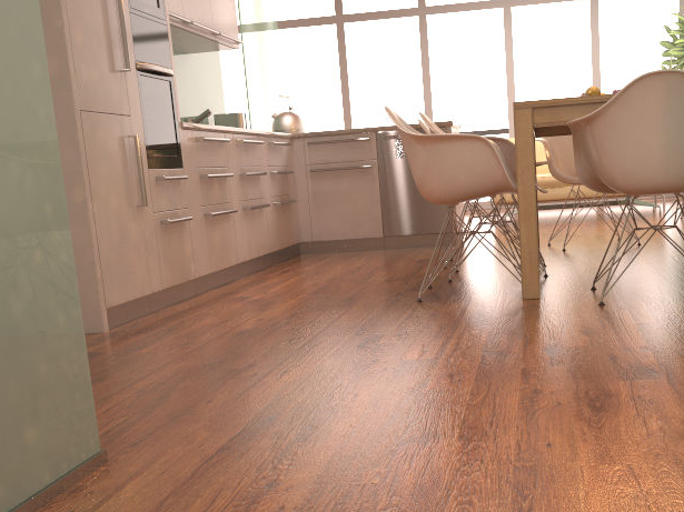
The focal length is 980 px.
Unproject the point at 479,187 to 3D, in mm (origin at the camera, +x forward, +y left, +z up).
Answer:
(4261, -595, 294)

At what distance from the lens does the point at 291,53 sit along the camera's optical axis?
41.4ft

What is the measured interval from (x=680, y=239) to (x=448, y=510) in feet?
17.1

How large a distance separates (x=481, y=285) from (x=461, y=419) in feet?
8.30

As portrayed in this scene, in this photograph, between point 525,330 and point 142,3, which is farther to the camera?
point 142,3

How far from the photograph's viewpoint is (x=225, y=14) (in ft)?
23.6

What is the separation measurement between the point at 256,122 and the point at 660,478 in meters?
7.88

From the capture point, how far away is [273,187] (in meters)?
6.88

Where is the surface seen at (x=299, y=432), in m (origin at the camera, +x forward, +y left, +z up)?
(2.23, 0.10, -0.40)

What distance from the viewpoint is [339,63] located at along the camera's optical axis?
1251 cm

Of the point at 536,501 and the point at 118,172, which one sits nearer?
the point at 536,501

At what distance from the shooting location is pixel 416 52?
1232 cm

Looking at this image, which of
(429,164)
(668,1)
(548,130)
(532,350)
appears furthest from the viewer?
(668,1)

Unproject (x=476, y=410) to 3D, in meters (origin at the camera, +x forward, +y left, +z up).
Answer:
(2.30, -0.32, -0.37)

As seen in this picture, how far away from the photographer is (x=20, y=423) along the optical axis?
181cm

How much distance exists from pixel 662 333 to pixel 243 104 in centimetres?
1020

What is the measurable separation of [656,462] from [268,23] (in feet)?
28.5

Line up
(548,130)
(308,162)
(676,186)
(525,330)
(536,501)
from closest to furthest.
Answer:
(536,501) < (525,330) < (676,186) < (548,130) < (308,162)

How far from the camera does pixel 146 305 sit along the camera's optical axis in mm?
4617

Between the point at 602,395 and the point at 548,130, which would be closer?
the point at 602,395

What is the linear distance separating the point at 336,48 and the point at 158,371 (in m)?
9.81

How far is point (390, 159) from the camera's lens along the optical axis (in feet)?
24.1

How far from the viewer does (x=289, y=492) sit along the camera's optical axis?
1795 mm
